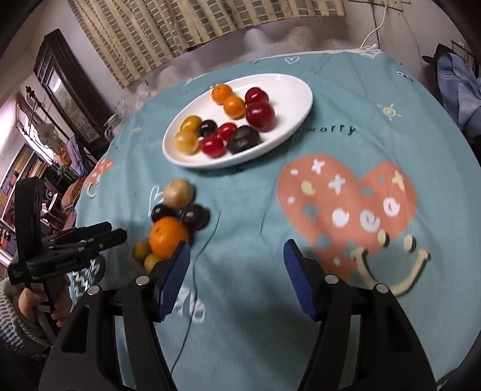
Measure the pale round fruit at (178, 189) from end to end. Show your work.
True size ≈ 3.8 cm
Edge pixels: (178, 178), (178, 209)
Size in pixels = 209 - 178 = 31 px
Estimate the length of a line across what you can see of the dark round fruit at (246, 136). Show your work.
True size ≈ 4.2 cm
Edge pixels: (227, 145), (258, 131)
Size in pixels = √((258 - 227)² + (145 - 131)²) = 34 px
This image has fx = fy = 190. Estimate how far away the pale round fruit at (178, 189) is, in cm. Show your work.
Depth = focal length × true size / size in pixels = 190 × 3.8 / 31 = 23.3 cm
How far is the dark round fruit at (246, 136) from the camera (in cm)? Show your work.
Depth = focal length × true size / size in pixels = 190 × 4.2 / 34 = 23.5 cm
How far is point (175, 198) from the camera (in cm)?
21.6
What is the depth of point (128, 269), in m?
0.209
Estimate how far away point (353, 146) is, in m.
0.179
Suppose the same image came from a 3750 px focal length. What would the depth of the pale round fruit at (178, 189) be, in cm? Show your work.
Depth = focal length × true size / size in pixels = 3750 × 3.8 / 31 = 459.7 cm
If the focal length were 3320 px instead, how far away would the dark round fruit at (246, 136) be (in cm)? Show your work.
Depth = focal length × true size / size in pixels = 3320 × 4.2 / 34 = 410.1 cm
